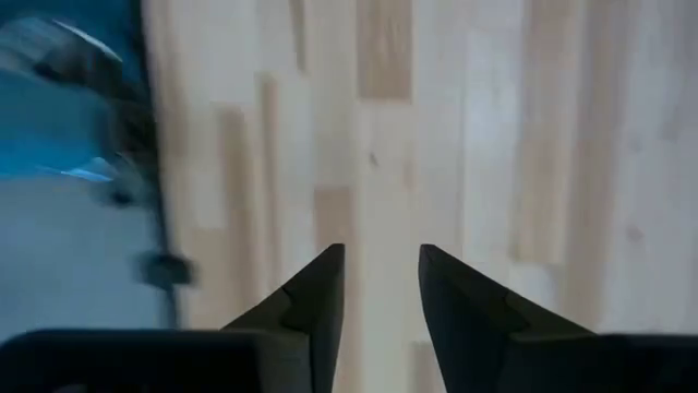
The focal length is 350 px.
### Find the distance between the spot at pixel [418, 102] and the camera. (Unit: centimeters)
29.4 centimeters

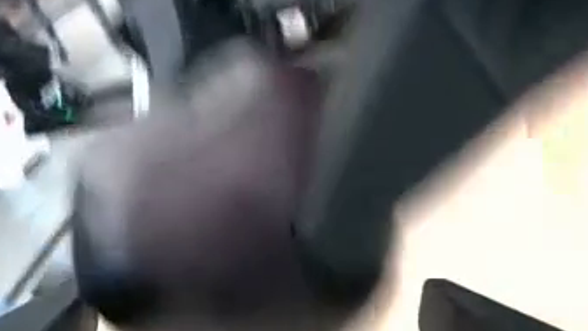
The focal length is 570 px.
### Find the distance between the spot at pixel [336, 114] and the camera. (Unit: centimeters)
8.3 centimeters

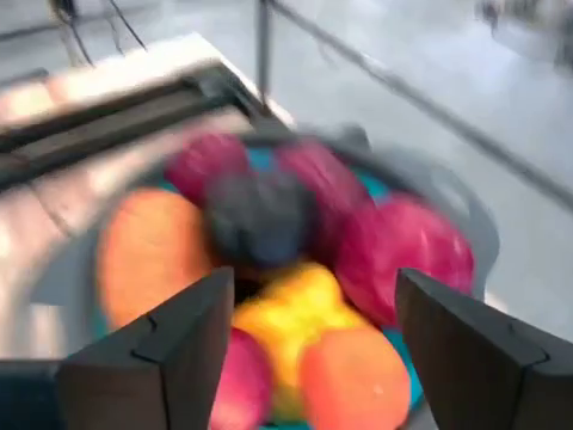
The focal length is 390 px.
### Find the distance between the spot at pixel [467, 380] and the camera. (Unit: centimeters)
7.2 centimeters

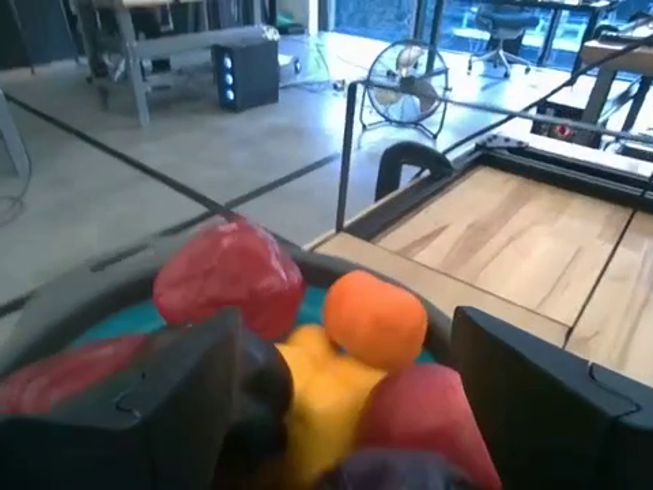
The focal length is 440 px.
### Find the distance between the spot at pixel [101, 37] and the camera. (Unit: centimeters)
321.5 centimeters

